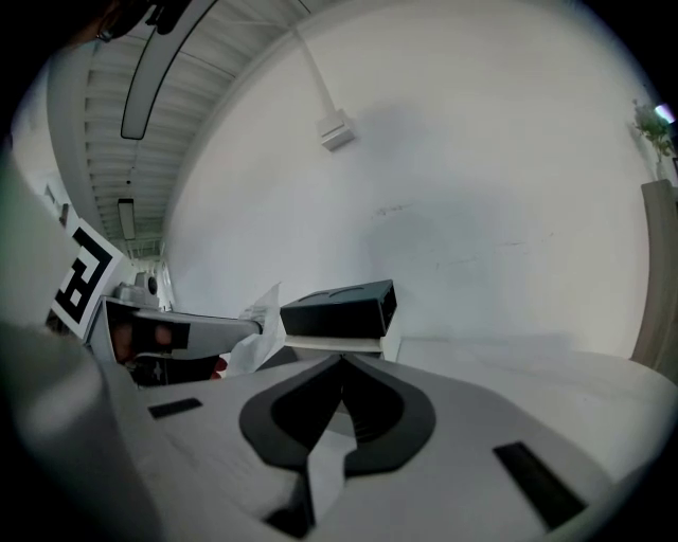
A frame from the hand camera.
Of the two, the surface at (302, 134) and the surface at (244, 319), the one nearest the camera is the surface at (244, 319).
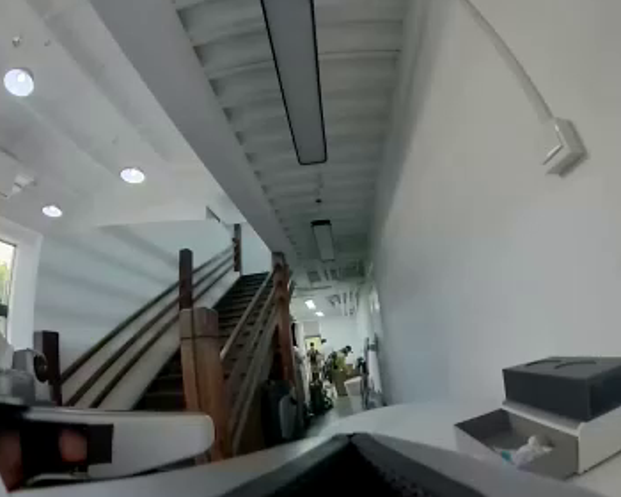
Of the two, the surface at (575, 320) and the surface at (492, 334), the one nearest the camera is the surface at (575, 320).
